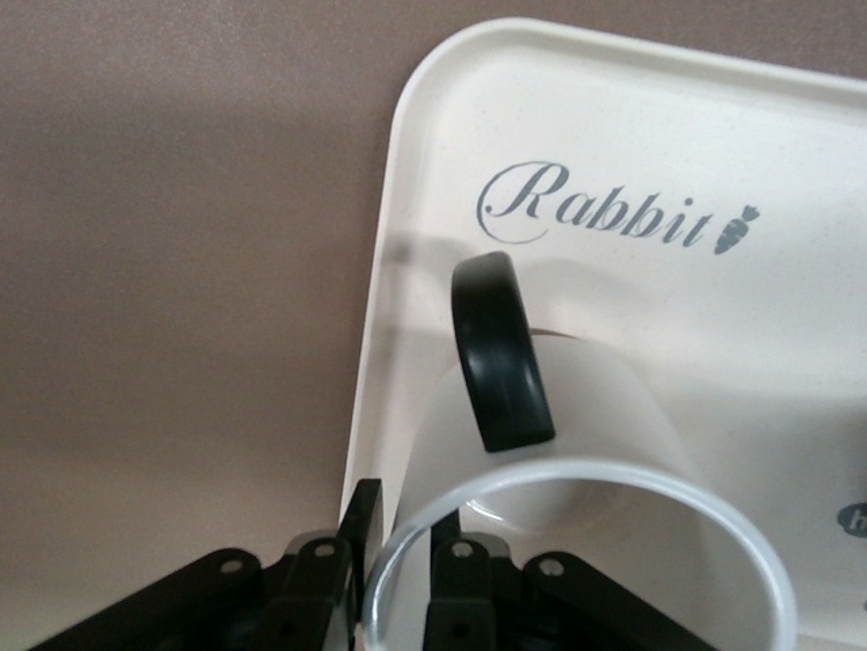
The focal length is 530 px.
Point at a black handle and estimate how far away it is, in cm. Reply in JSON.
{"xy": [492, 332], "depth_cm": 11.4}
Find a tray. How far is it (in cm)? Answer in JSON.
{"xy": [669, 193], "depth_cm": 16.2}
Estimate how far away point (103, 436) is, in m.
0.215
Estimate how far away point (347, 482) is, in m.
0.198
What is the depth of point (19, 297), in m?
0.196
